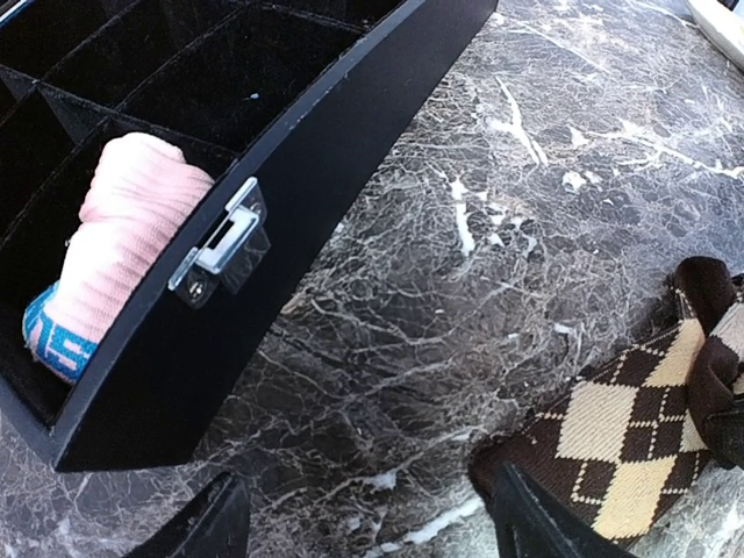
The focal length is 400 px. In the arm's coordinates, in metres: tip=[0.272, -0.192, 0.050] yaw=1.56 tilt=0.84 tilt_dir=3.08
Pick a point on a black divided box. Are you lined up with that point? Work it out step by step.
Black divided box: pixel (308, 101)
Spot straight below the gripper: (363, 477)
Gap right in the image ~ -0.017 m
Gap up in the image ~ 0.092 m
Image right, in the arm's axes = (cos(yaw), sin(yaw)) = (cos(1.56), sin(1.56)) = (0.011, 1.000)
Image up, in the arm's axes = (-sin(yaw), cos(yaw)) = (-1.000, 0.011)
Move = gap right * image right + gap up * image up = -0.017 * (0.011, 1.000) + 0.092 * (-1.000, 0.011) = (-0.092, -0.016) m
New position = tip + move = (0.272, -0.192) + (-0.092, -0.016) = (0.180, -0.208) m
Length of the move = sqrt((-0.092)**2 + (-0.016)**2) = 0.093 m
Lined up (within 0.02 m)? 0.093 >= 0.02, so no
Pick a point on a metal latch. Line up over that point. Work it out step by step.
Metal latch: pixel (226, 260)
Spot straight below the gripper: (363, 477)
Gap right in the image ~ -0.032 m
Gap up in the image ~ 0.047 m
Image right, in the arm's axes = (cos(yaw), sin(yaw)) = (cos(1.56), sin(1.56)) = (0.011, 1.000)
Image up, in the arm's axes = (-sin(yaw), cos(yaw)) = (-1.000, 0.011)
Move = gap right * image right + gap up * image up = -0.032 * (0.011, 1.000) + 0.047 * (-1.000, 0.011) = (-0.047, -0.031) m
New position = tip + move = (0.272, -0.192) + (-0.047, -0.031) = (0.225, -0.223) m
Length of the move = sqrt((-0.047)**2 + (-0.031)**2) = 0.056 m
Already lined up (within 0.02 m)? 0.056 >= 0.02, so no
